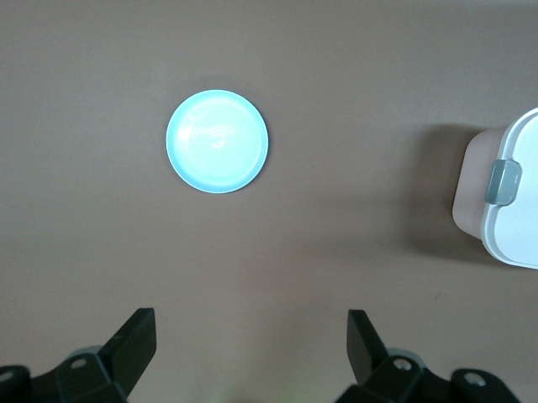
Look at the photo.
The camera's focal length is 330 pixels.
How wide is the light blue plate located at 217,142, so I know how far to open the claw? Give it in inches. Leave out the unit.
7.3
